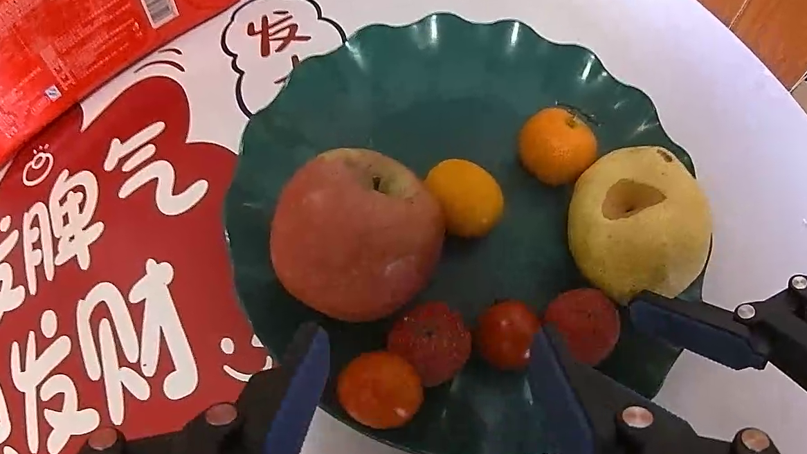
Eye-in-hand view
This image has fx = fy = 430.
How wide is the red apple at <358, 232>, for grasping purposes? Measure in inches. 2.5 in, roughly.
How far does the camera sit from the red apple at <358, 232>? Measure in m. I'd estimate 0.142 m.
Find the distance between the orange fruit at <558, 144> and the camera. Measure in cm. Around 19.3 cm.
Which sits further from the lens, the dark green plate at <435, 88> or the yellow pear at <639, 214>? Probably the dark green plate.
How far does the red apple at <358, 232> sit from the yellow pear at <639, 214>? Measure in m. roughly 0.108 m
